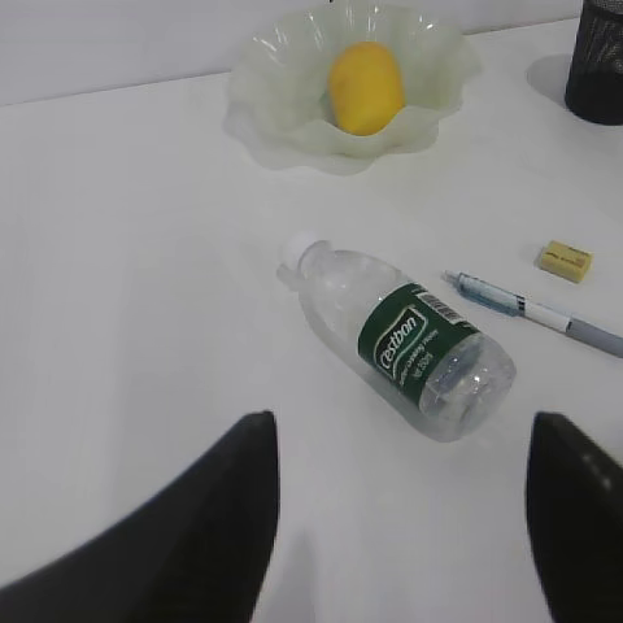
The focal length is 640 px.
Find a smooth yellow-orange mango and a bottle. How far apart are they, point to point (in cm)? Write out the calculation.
Smooth yellow-orange mango: pixel (365, 77), depth ≈ 53.8 cm
Bottle: pixel (448, 369), depth ≈ 35.2 cm
Difference across the image ≈ 22.8 cm
Depth difference = 53.8 − 35.2 = 18.6 cm
Distance = √(difference across the image² + depth difference²) = √(22.8² + 18.6²) = 29.4 cm
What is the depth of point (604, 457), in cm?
10.0
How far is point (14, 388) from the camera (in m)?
0.411
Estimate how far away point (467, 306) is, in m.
0.445
